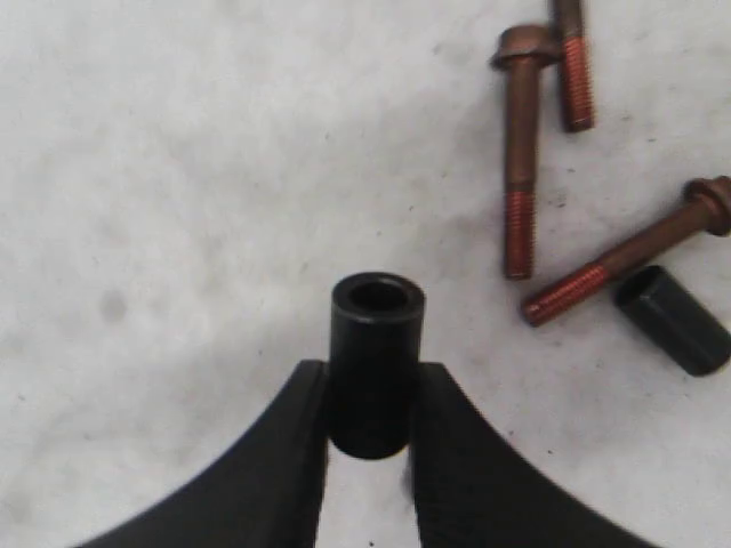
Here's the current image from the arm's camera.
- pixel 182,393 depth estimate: 0.171 m
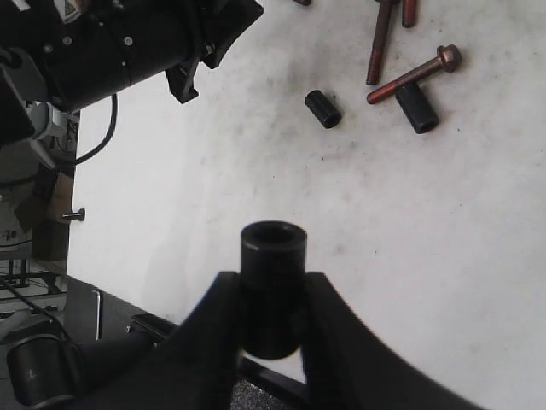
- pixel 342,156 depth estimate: 0.355 m
